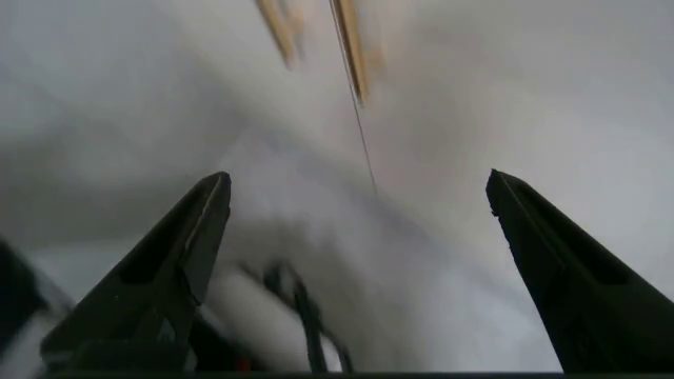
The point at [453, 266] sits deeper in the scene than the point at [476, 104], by 36.7 centimetres.
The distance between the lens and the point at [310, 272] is 85.2 centimetres.
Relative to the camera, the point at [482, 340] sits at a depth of 72.4 centimetres.
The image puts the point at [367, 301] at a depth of 79.8 centimetres.
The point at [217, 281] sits 77.2 centimetres from the camera.
